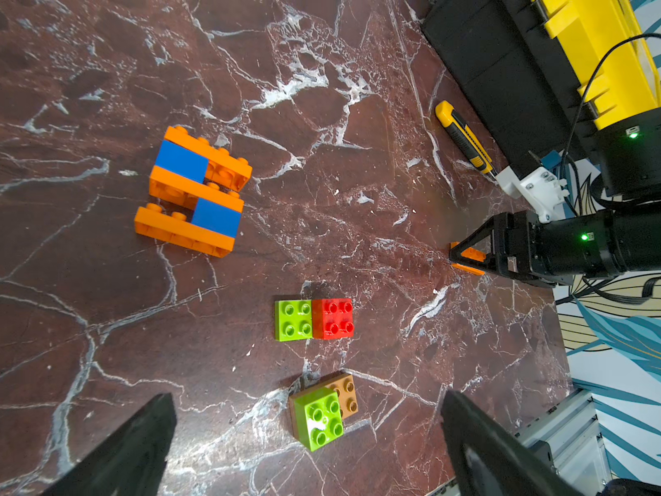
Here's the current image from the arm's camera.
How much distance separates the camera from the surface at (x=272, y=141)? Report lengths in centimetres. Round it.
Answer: ~27 centimetres
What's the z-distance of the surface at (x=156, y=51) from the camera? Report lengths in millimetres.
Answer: ~218 millimetres
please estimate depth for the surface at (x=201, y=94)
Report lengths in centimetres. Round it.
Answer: ~23 centimetres
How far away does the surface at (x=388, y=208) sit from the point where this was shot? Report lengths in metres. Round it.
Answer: ~0.35 metres
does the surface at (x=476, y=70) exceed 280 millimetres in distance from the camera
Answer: yes
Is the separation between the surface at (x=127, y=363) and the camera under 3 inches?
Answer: no
